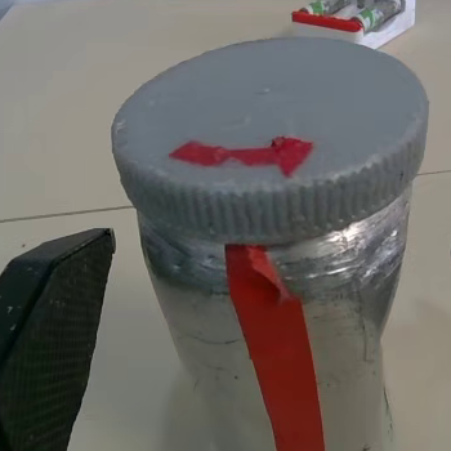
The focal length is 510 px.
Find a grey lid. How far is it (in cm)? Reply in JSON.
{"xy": [342, 95], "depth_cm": 7.8}
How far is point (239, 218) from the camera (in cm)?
6.5
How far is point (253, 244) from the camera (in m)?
0.071
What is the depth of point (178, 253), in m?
0.078
